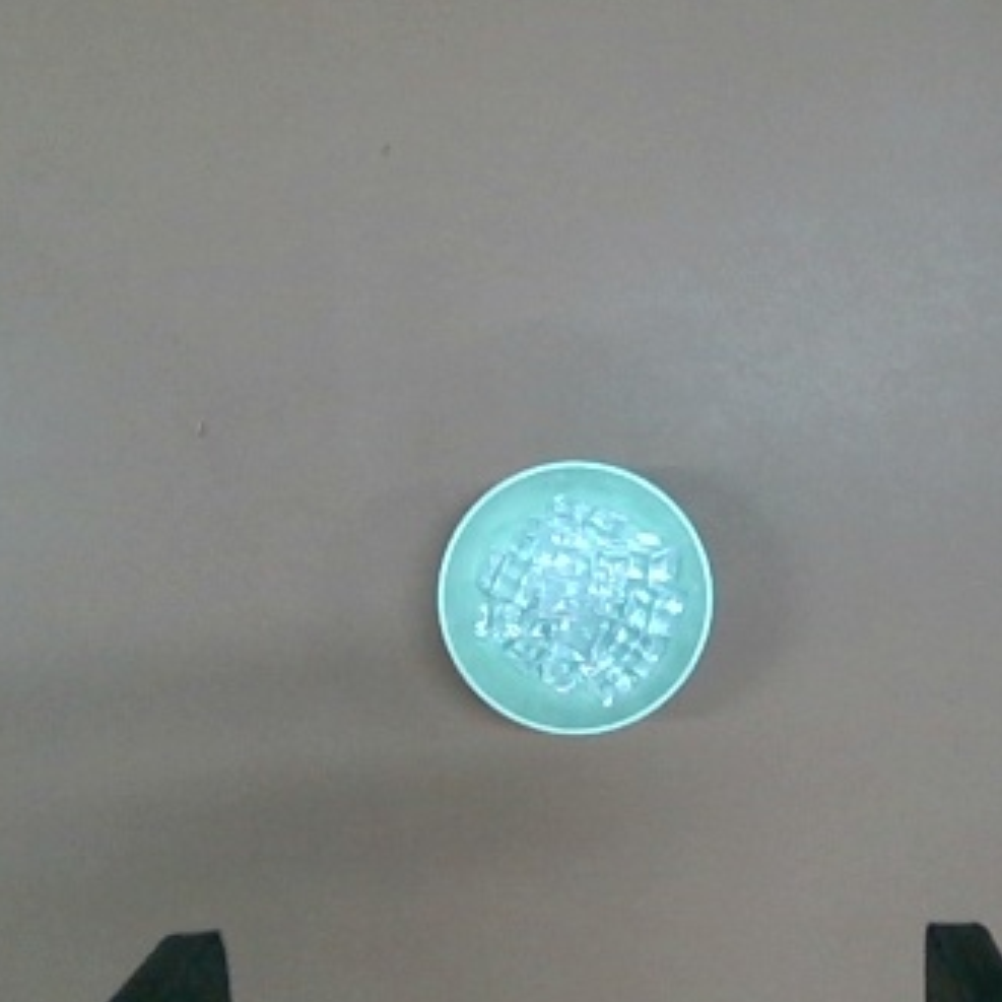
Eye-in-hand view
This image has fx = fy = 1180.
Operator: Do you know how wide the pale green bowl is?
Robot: That'd be about 13.5 cm.
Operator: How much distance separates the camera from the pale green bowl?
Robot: It's roughly 59.4 cm from the lens.
